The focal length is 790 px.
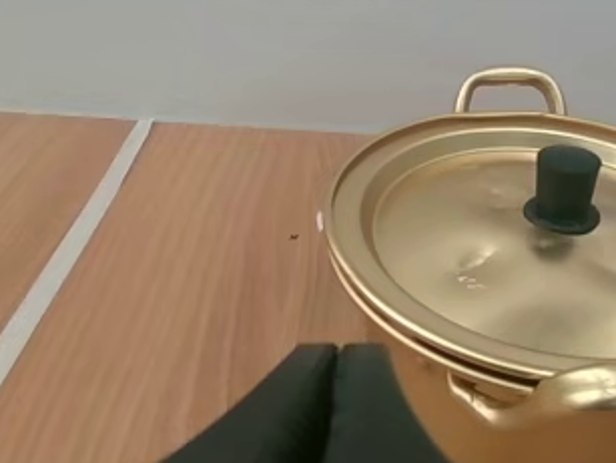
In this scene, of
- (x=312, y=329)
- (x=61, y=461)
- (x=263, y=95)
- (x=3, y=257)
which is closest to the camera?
(x=61, y=461)

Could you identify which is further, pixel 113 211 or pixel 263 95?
pixel 263 95

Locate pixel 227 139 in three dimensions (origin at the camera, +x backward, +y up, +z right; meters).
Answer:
(-0.486, 0.057, -0.048)

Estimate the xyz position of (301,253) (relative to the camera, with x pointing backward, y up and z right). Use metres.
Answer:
(-0.389, -0.010, -0.002)

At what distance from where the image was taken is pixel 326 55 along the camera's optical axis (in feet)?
1.525

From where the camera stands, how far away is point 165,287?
369mm

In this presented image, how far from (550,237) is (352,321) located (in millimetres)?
111

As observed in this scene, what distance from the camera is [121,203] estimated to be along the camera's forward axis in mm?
427

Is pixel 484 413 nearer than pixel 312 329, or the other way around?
pixel 484 413

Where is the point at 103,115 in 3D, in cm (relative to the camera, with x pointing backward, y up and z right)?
(-50.7, 7.4, -12.6)

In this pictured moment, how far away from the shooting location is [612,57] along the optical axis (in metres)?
0.442

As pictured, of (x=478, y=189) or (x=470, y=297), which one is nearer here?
(x=470, y=297)

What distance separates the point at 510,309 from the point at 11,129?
361 millimetres

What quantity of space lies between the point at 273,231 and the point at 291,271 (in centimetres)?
3.5

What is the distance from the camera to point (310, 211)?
1.378 ft

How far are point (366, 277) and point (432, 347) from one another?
35mm

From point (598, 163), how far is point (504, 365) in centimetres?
8.9

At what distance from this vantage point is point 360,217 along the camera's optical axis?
28.4cm

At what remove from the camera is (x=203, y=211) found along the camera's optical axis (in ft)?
1.380

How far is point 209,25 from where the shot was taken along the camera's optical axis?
18.24 inches

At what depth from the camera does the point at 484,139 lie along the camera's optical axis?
33.5 centimetres

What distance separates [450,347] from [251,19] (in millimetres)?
292

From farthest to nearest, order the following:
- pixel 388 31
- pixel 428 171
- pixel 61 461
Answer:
pixel 388 31
pixel 428 171
pixel 61 461
